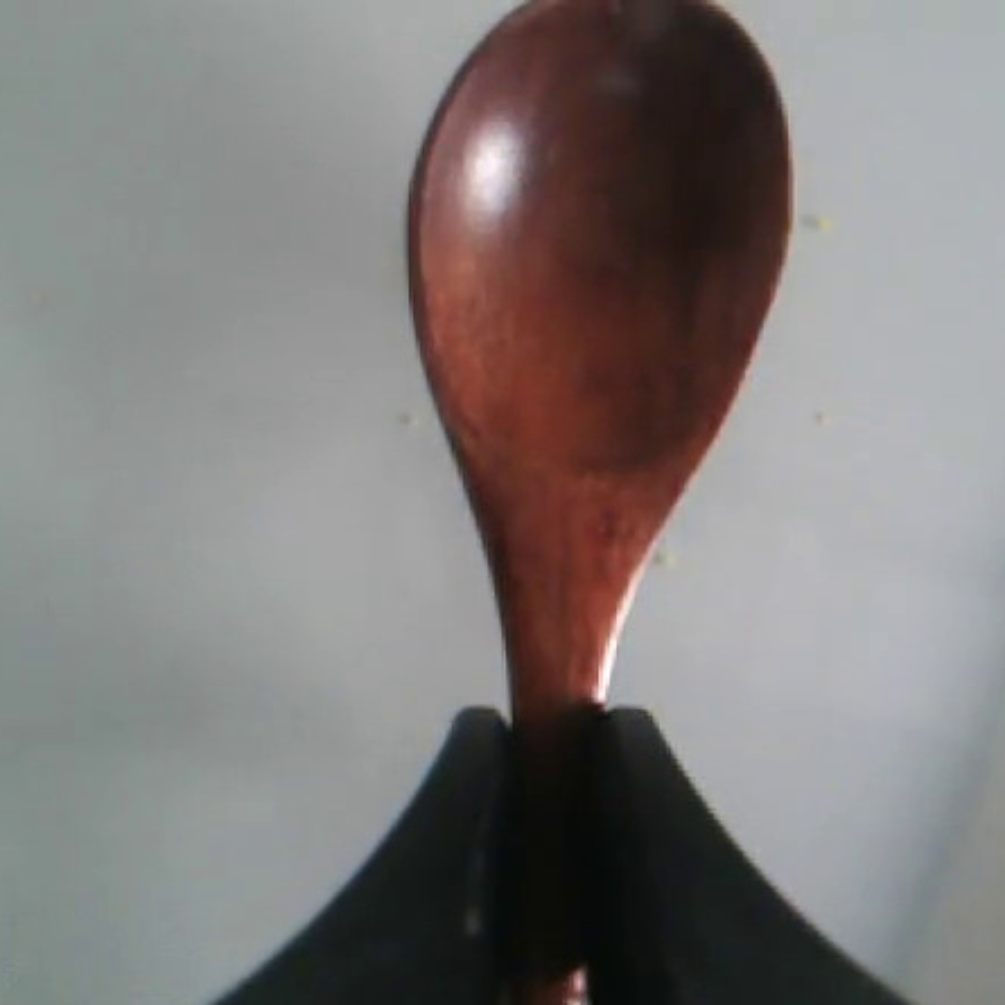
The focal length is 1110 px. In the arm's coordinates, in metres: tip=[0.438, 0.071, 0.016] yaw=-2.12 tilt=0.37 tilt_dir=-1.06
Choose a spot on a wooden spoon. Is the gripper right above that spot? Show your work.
Wooden spoon: pixel (597, 387)
Spot straight below the gripper: (552, 789)
Offset right in the picture ≈ -0.001 m
Offset up in the picture ≈ 0.042 m
Picture right, in the arm's axes = (cos(yaw), sin(yaw)) = (cos(-2.12), sin(-2.12)) = (-0.522, -0.853)
Picture up, in the arm's axes = (-sin(yaw), cos(yaw)) = (0.853, -0.522)
Move = offset right × picture right + offset up × picture up = -0.001 × (-0.522, -0.853) + 0.042 × (0.853, -0.522) = (0.036, -0.021) m
Goal = tip + move = (0.438, 0.071) + (0.036, -0.021) = (0.474, 0.050) m
Distance to move = √(0.036² + (-0.021)²) = 0.042 m
Lined up (within 0.02 m)? 0.042 ≥ 0.02, so no
